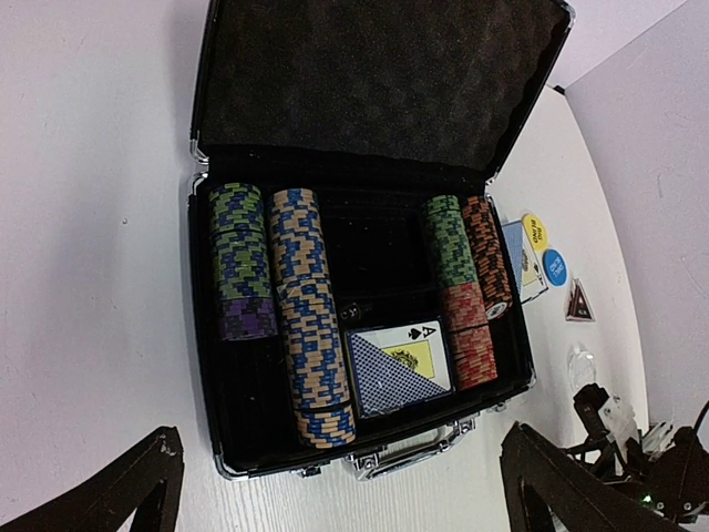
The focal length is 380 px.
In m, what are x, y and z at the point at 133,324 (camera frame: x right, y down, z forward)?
(-0.147, 0.045, 0.233)

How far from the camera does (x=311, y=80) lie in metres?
0.250

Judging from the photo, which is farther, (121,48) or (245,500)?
(121,48)

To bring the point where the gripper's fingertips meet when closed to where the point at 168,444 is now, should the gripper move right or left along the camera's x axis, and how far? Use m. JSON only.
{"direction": "left", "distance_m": 0.047}

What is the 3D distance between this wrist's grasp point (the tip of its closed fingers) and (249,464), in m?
0.144

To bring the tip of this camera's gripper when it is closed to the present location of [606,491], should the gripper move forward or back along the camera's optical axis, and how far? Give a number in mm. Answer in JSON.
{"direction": "back", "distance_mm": 39}

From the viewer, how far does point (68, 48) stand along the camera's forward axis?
0.261 metres

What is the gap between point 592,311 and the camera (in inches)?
18.36

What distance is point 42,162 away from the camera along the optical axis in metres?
0.229

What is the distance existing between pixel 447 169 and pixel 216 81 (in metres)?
0.226

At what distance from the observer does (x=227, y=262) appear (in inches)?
9.16

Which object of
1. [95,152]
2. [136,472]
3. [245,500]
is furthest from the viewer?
[95,152]

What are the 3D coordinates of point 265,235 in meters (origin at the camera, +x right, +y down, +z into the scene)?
(-0.054, -0.017, 0.257)

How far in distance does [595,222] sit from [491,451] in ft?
1.476

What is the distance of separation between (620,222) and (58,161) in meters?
0.862

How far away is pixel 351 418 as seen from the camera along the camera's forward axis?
0.779ft

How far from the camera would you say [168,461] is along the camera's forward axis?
8.4cm

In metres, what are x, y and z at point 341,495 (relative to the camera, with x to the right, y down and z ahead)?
(-0.001, 0.184, 0.255)

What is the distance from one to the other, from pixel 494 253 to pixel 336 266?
0.503 feet

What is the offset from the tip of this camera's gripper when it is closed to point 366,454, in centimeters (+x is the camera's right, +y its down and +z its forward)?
(1.6, 8.3, 14.5)

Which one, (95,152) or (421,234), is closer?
(95,152)

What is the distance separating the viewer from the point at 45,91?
242 millimetres

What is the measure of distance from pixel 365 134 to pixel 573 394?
40.4 cm

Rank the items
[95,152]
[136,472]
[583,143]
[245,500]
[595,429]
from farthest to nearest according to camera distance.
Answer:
[583,143]
[595,429]
[95,152]
[245,500]
[136,472]

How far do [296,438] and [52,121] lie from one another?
1.054 ft

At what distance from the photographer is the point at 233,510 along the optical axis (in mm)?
220

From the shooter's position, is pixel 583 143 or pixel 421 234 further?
pixel 583 143
